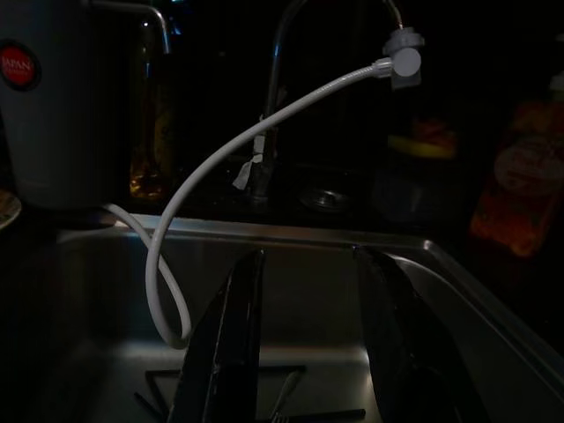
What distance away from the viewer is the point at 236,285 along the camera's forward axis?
0.270 ft

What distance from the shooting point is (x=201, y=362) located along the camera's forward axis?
0.212 ft

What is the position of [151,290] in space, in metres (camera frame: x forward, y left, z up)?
(0.330, 0.124, -0.083)

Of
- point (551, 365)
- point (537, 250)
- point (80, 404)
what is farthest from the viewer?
point (537, 250)

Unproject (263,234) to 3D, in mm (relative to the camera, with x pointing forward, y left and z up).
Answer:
(495, 26, -46)

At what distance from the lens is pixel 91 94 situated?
39.1cm

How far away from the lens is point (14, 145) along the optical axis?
0.391 meters

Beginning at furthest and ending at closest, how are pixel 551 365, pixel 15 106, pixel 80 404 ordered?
pixel 80 404 > pixel 15 106 > pixel 551 365

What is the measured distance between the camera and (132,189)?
487mm

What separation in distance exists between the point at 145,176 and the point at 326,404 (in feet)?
1.335

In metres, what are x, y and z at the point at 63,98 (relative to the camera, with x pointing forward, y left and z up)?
(0.374, 0.234, 0.111)

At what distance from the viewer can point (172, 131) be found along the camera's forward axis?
1.581 feet

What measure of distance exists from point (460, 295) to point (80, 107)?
50.1 centimetres

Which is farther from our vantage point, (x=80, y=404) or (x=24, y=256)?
(x=80, y=404)

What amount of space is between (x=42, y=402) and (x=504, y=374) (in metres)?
0.509

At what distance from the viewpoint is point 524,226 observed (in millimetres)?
470

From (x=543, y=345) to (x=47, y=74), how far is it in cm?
56.8

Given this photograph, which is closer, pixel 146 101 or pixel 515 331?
pixel 515 331

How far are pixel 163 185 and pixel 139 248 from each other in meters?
0.095

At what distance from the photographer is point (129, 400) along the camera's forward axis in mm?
448

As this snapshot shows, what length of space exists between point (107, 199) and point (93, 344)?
0.659ft

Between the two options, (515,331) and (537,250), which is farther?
(537,250)

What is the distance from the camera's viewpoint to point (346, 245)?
51.1 centimetres
